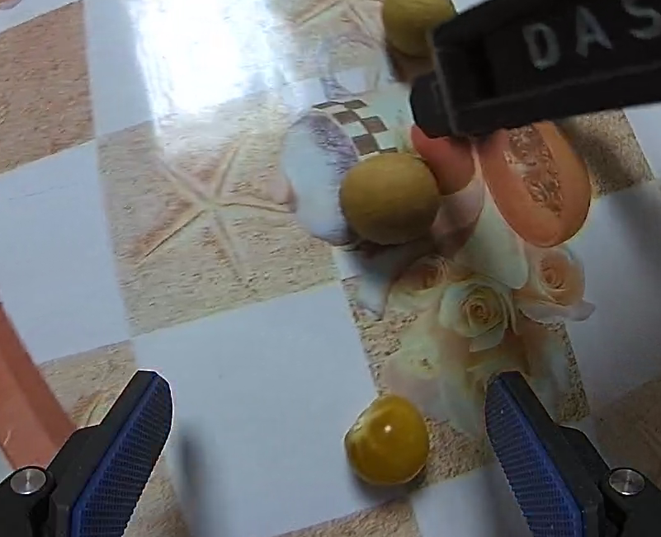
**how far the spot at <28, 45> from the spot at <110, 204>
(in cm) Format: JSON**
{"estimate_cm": 8.1}

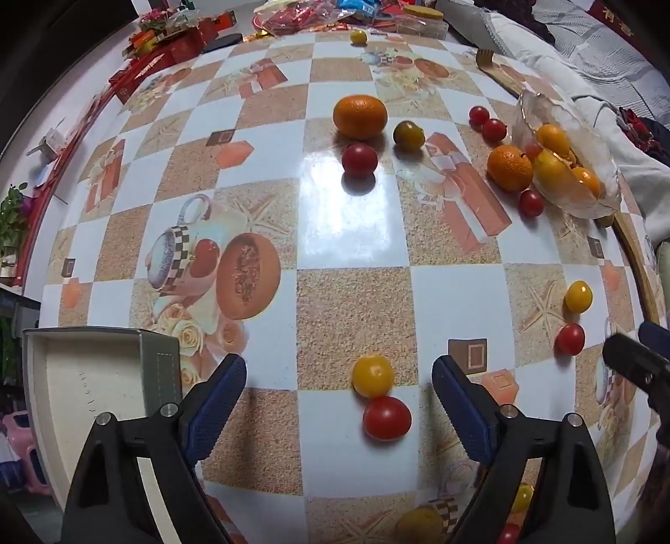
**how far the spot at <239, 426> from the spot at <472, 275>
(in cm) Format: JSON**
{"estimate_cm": 15.9}

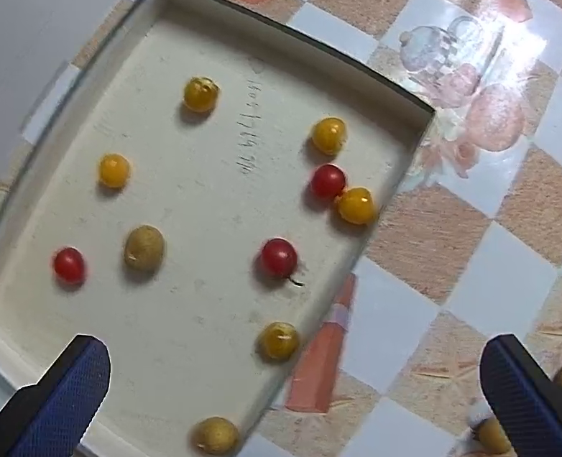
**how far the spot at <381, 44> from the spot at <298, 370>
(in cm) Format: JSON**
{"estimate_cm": 22.5}

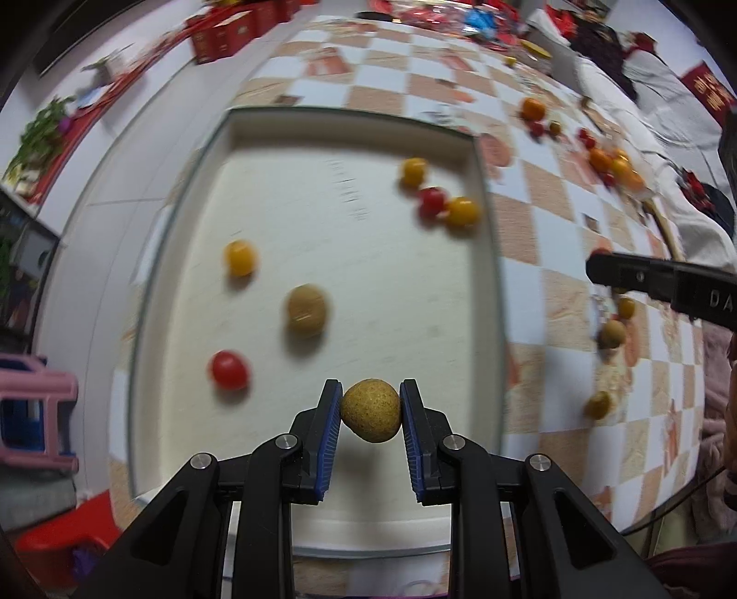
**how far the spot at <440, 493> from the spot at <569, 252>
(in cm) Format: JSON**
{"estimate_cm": 24.8}

